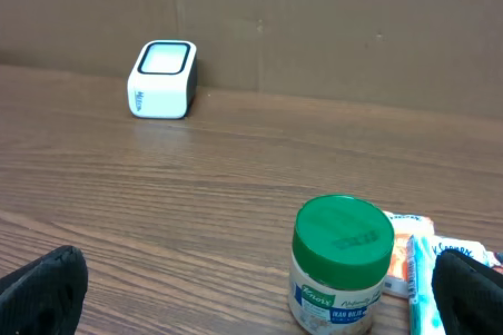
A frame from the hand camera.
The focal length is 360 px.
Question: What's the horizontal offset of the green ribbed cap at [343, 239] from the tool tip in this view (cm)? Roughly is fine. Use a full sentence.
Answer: Compared with the fingertips, the green ribbed cap at [343, 239] sits off to the side by 5 cm to the right.

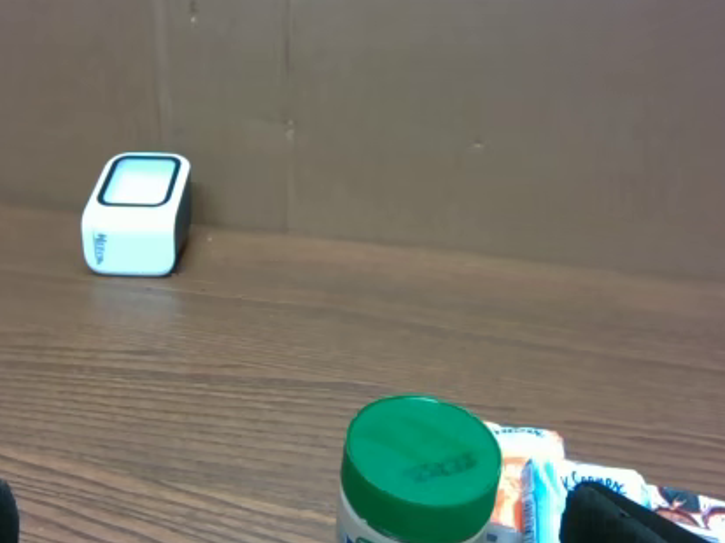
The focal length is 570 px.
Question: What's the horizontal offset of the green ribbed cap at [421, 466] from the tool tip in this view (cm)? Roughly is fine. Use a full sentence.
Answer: Compared with the fingertips, the green ribbed cap at [421, 466] sits off to the side by 5 cm to the right.

